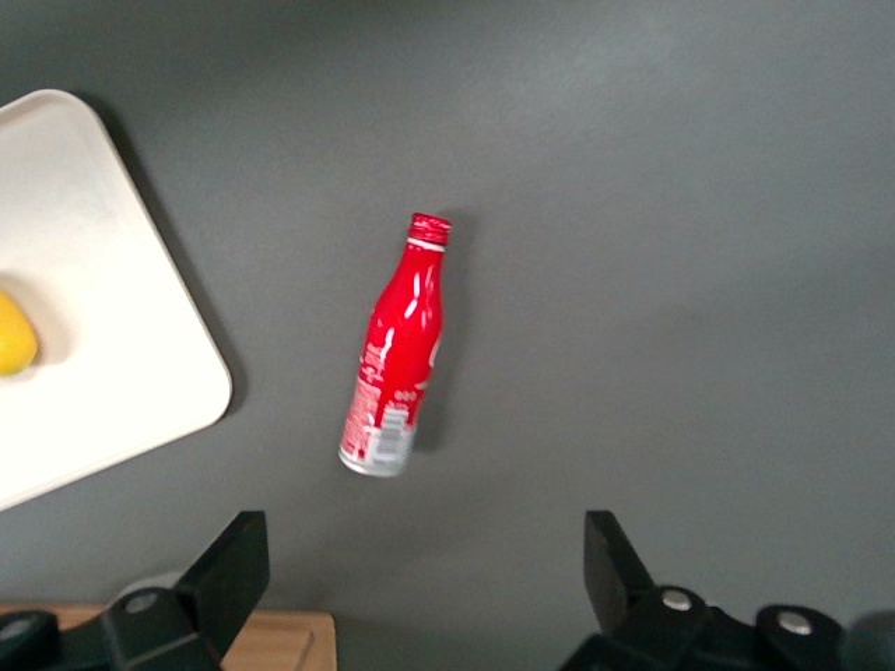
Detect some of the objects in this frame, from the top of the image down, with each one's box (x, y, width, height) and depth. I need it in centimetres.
- white tray: [0, 91, 231, 419], 42.5 cm
- red bottle: [340, 214, 110, 263], 36.7 cm
- yellow lemon: [0, 291, 38, 85], 39.6 cm

